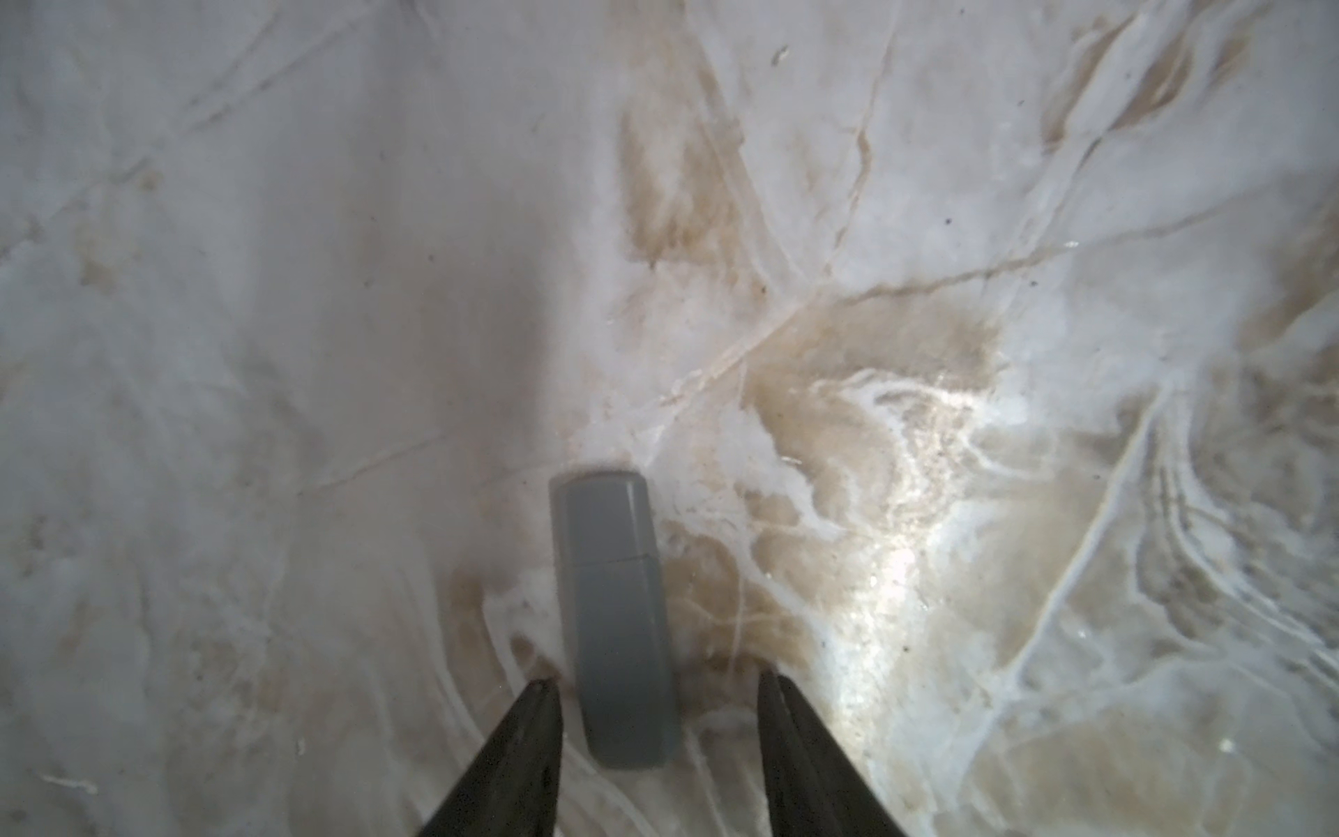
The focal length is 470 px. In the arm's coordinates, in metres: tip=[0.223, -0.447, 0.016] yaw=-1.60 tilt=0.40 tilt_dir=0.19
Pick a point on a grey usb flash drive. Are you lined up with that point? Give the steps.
Grey usb flash drive: pixel (616, 616)
Where the gripper would land: (663, 695)
Offset right in the picture ≈ -0.009 m
Offset up in the picture ≈ 0.018 m
Picture right, in the arm's axes = (cos(yaw), sin(yaw)) = (cos(-1.60), sin(-1.60)) = (-0.029, -1.000)
Picture up, in the arm's axes = (-sin(yaw), cos(yaw)) = (1.000, -0.029)
Move = offset right * picture right + offset up * picture up = -0.009 * (-0.029, -1.000) + 0.018 * (1.000, -0.029) = (0.018, 0.008) m
New position = tip + move = (0.223, -0.447) + (0.018, 0.008) = (0.241, -0.439) m
Distance to move = sqrt(0.018^2 + 0.008^2) = 0.01970 m
Lined up (within 0.02 m)? 0.01970 < 0.02, so yes
